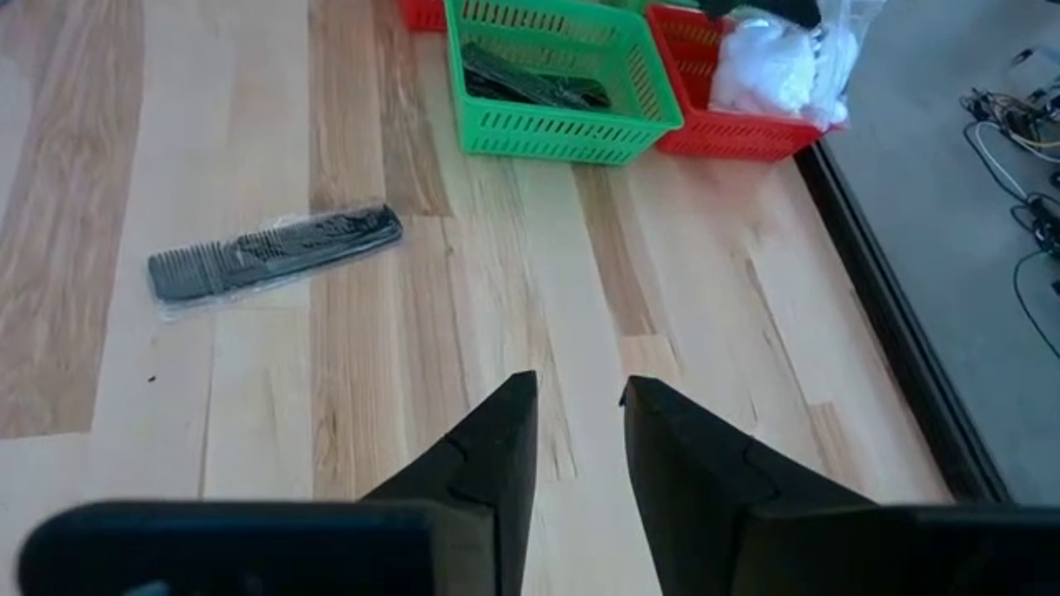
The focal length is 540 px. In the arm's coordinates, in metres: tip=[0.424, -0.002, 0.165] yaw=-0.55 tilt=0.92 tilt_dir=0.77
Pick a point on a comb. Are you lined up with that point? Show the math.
Comb: pixel (207, 270)
Going straight down, the gripper lands at: (438, 514)
Offset right in the picture ~ -0.128 m
Offset up in the picture ~ 0.109 m
Picture right, in the arm's axes = (cos(yaw), sin(yaw)) = (cos(-0.55), sin(-0.55)) = (0.853, -0.523)
Picture up, in the arm's axes = (-sin(yaw), cos(yaw)) = (0.523, 0.853)
Move = offset right * picture right + offset up * picture up = -0.128 * (0.853, -0.523) + 0.109 * (0.523, 0.853) = (-0.052, 0.160) m
Goal = tip + move = (0.424, -0.002) + (-0.052, 0.160) = (0.372, 0.158) m
Distance to move = sqrt((-0.052)**2 + 0.160**2) = 0.168 m
Lined up (within 0.02 m)? 0.168 >= 0.02, so no
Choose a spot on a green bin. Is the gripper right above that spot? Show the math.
Green bin: pixel (565, 38)
Going straight down, the gripper lands at: (438, 514)
Offset right in the picture ~ 0.060 m
Offset up in the picture ~ 0.331 m
Picture right, in the arm's axes = (cos(yaw), sin(yaw)) = (cos(-0.55), sin(-0.55)) = (0.853, -0.523)
Picture up, in the arm's axes = (-sin(yaw), cos(yaw)) = (0.523, 0.853)
Move = offset right * picture right + offset up * picture up = 0.060 * (0.853, -0.523) + 0.331 * (0.523, 0.853) = (0.224, 0.251) m
Goal = tip + move = (0.424, -0.002) + (0.224, 0.251) = (0.648, 0.249) m
Distance to move = sqrt(0.224**2 + 0.251**2) = 0.336 m
Lined up (within 0.02 m)? 0.336 >= 0.02, so no
